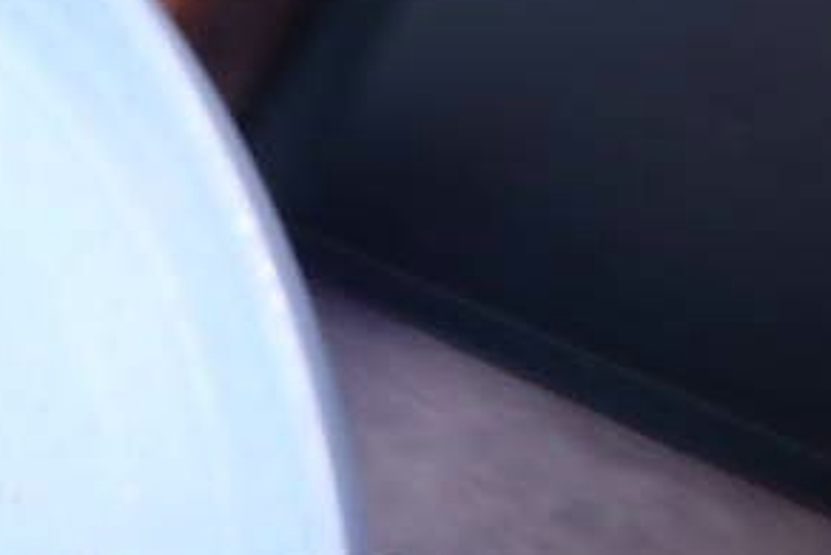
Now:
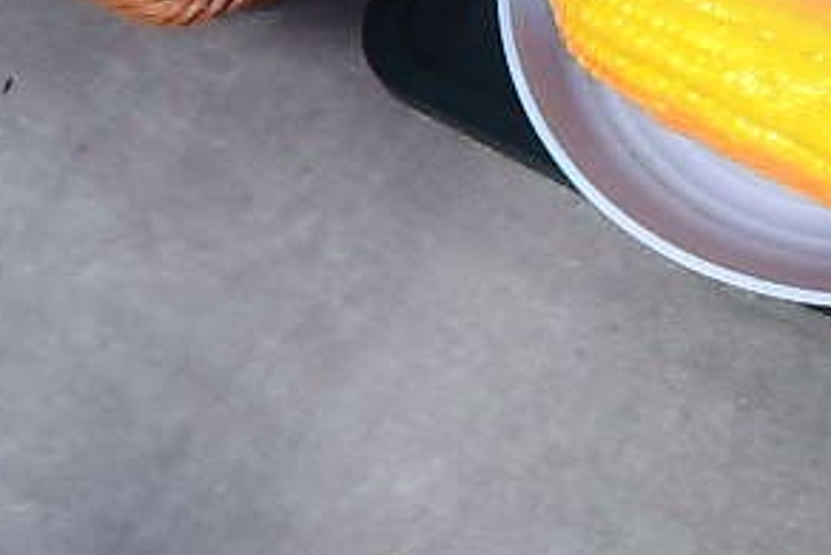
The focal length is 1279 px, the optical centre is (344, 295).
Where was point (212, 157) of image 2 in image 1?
hidden
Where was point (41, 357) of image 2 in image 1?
out of view
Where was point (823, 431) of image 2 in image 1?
out of view
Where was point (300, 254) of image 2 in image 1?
hidden
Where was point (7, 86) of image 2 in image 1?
out of view
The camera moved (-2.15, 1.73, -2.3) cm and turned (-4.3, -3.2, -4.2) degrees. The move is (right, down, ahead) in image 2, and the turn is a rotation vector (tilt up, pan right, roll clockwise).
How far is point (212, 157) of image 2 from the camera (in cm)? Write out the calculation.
Same point in image 1: hidden, so can't triangulate
Depth ~ 40.7 cm
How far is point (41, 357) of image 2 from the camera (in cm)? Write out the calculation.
Same point in image 1: out of view, so can't triangulate
Depth ~ 40.8 cm
